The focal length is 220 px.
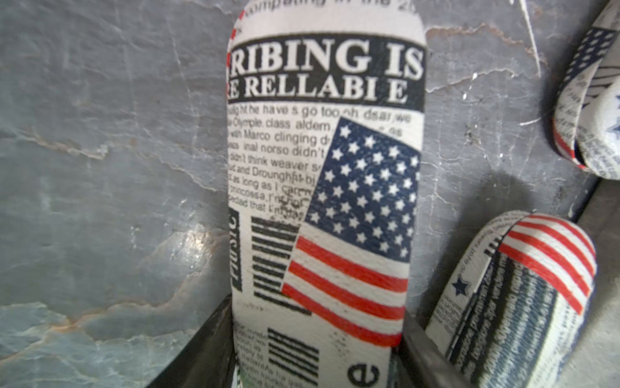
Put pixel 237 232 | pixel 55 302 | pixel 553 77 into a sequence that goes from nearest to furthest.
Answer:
pixel 237 232 < pixel 55 302 < pixel 553 77

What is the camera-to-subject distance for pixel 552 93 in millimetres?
113

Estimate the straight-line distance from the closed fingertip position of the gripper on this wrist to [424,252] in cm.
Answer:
6.6

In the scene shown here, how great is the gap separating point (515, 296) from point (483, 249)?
0.019 meters

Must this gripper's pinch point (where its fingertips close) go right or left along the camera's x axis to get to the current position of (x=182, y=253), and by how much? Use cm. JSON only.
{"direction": "left", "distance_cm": 5.4}

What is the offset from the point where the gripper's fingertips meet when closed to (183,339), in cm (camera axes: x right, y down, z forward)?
(-5.6, 1.4, 0.1)

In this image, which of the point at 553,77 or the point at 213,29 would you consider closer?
the point at 213,29

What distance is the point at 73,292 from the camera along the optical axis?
0.086 m

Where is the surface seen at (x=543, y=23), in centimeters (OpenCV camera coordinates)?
(11.6, -7.4, 10.6)

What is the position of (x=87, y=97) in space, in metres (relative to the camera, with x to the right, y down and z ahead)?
(-0.079, -0.029, 0.077)

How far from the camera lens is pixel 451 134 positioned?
10.6 cm

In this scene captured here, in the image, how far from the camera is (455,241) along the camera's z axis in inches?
4.59

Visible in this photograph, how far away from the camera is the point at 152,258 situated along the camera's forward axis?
8.9 cm

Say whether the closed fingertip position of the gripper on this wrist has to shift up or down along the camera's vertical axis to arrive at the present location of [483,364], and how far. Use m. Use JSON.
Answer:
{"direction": "down", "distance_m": 0.017}

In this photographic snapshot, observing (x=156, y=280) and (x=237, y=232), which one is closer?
(x=237, y=232)

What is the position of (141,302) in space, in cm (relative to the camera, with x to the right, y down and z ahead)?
(-7.0, 4.6, 9.1)

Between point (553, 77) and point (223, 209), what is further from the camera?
point (553, 77)

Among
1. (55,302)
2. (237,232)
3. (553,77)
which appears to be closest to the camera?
(237,232)

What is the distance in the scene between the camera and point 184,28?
7.9cm

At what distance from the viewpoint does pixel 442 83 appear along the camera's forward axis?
0.332 feet

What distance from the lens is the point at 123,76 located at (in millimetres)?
78

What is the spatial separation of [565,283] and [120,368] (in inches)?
7.39

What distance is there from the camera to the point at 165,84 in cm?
8.1

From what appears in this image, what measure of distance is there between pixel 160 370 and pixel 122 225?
0.064 metres

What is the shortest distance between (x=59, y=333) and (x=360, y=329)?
0.119 meters

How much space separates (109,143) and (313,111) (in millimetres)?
80

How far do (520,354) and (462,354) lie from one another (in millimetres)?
20
